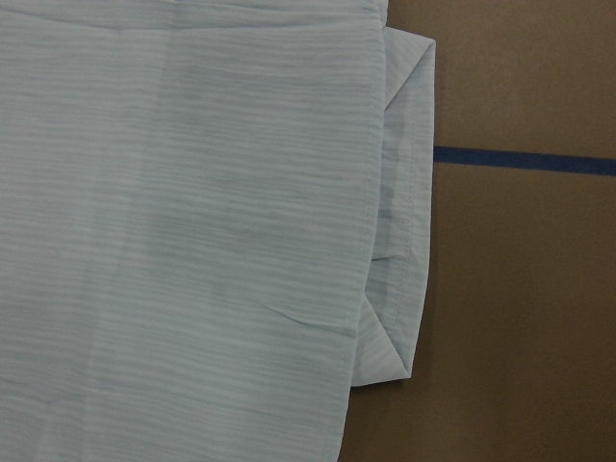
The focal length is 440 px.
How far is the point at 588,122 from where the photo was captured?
0.256m

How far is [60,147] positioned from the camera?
0.959 ft

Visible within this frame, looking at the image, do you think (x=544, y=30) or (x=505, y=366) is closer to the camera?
(x=505, y=366)

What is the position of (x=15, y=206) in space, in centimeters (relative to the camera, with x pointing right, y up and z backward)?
(-19.1, 1.5, -28.9)

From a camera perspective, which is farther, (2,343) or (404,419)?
(2,343)

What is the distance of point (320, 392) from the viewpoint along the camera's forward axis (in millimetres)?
251

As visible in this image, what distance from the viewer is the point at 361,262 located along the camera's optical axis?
0.257m

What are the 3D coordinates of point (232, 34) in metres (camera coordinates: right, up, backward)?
(-0.050, 0.126, -0.288)

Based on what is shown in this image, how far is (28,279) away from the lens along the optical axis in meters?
0.281

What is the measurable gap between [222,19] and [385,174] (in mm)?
147

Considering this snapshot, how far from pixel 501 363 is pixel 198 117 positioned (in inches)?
9.07

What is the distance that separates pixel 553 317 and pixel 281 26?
0.238 metres

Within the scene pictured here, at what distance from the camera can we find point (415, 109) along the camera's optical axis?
0.885ft

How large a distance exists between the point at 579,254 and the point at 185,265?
0.747ft

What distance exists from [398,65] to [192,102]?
13.1 cm

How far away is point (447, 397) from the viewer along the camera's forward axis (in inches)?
9.69

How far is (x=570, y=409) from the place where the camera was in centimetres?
23.8

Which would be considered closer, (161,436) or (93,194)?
(161,436)

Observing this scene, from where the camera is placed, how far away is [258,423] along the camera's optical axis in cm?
25.4

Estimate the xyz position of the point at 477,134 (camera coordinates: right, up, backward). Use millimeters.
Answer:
(100, 56, -263)

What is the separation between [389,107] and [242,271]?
0.439 feet
